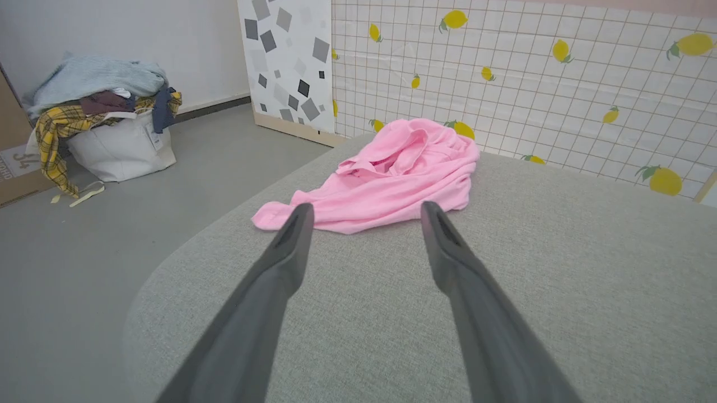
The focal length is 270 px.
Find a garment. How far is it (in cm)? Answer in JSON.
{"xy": [386, 179], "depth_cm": 31.7}
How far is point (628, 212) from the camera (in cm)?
32.6
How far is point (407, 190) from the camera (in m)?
0.308
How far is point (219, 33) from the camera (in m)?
1.583
